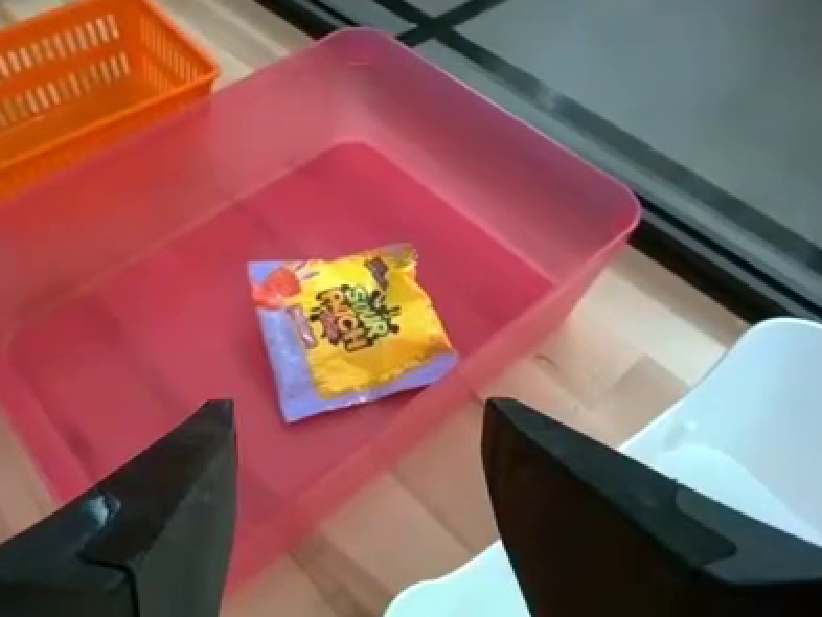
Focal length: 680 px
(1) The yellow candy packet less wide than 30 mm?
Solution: No.
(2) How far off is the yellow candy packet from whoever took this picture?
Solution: 317 mm.
